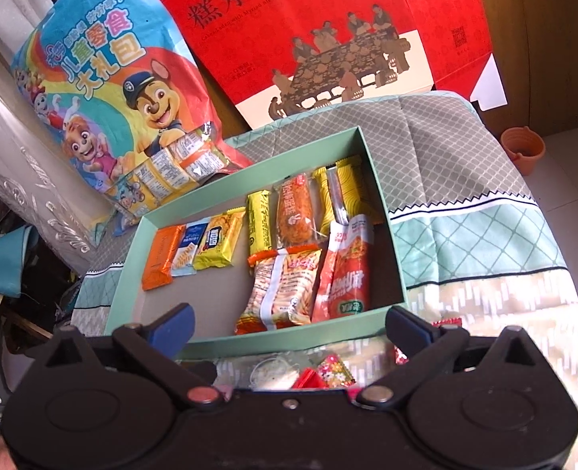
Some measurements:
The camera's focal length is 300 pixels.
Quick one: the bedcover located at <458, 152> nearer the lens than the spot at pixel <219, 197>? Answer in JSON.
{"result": true}
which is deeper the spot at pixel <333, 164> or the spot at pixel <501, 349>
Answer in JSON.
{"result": "spot at pixel <333, 164>"}
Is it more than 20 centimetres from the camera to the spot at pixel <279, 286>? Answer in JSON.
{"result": true}
